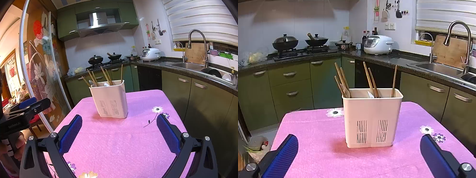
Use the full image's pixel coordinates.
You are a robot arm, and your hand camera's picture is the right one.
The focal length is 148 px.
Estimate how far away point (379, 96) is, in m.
0.395
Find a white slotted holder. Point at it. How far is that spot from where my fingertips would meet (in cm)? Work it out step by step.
Where the fingertips would meet: at (358, 133), depth ~ 13.1 cm
White slotted holder: at (372, 120), depth ~ 36.1 cm
Forward = object depth - fingertip depth = 36.1 - 13.1 = 23.0 cm
Right of the fingertips ~ 3.5 cm
Down from the fingertips ~ 2.7 cm
Straight-line distance = sqrt(forward**2 + right**2 + down**2) = sqrt(23.0**2 + 3.5**2 + 2.7**2) = 23.4 cm
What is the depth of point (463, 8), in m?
0.968
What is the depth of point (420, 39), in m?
1.492
